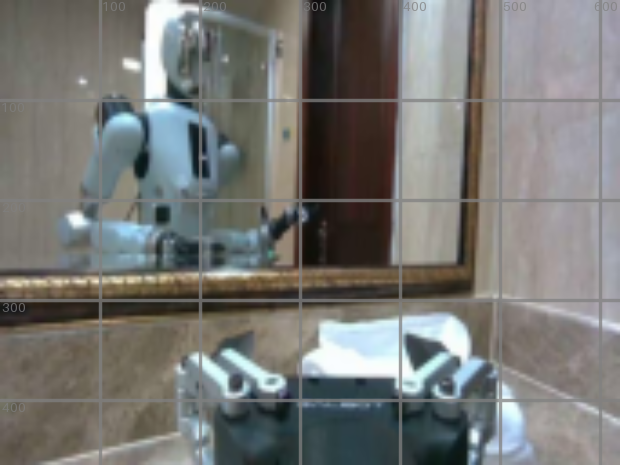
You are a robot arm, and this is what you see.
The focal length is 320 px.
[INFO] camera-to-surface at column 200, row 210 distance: 96 cm
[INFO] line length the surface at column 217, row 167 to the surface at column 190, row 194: 14 cm
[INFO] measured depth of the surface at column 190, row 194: 91 cm
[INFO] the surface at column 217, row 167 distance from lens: 102 cm
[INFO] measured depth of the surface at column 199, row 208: 96 cm
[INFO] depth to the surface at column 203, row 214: 98 cm
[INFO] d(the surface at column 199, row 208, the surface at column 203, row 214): 2 cm
